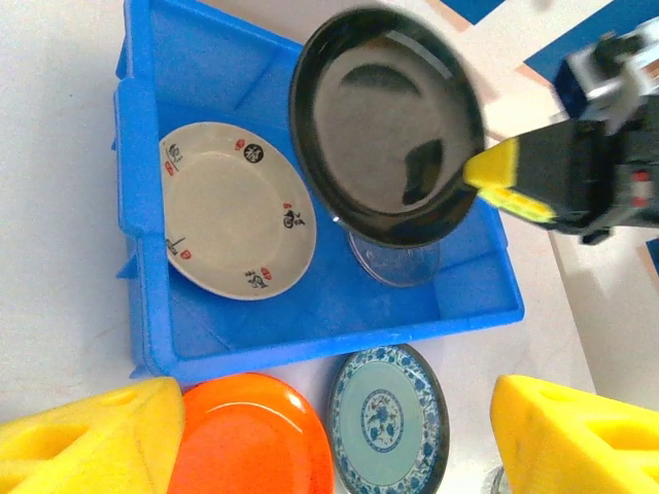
Would you say the beige plate @ <235, 209> is less than 10 cm from the gripper's fingertips? (Y/N)
Answer:
N
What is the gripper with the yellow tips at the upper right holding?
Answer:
a black plate
If I'm the end effector, what's the offset to the black plate @ <383, 115> from my fingertips? Round it.
Answer:
3 cm to the right, 3 cm up, 20 cm forward
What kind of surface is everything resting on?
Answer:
a whitish flat surface
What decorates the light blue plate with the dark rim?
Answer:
a blue floral pattern
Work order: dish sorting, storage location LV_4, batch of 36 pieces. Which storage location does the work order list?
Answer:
LV_4
